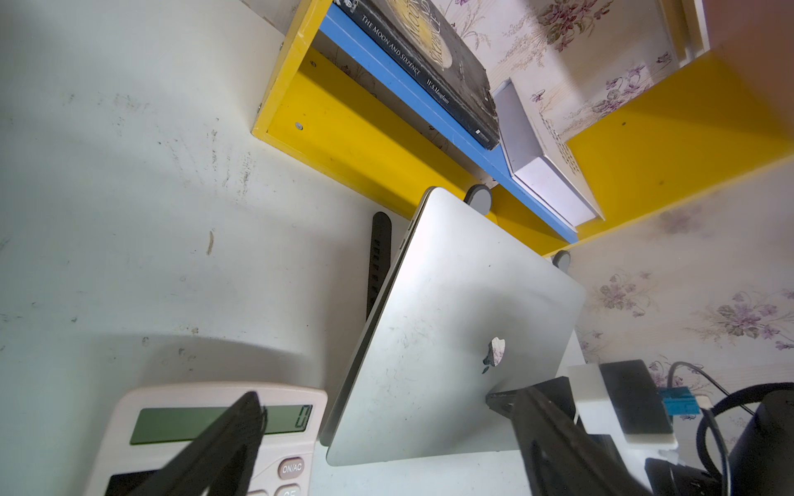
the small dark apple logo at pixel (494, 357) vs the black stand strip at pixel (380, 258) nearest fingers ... the small dark apple logo
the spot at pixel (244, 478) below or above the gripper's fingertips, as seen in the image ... below
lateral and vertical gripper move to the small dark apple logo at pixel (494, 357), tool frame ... right 10.3 cm; down 13.3 cm
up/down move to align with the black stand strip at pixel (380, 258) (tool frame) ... down 8.4 cm
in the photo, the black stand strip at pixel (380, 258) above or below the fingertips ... above
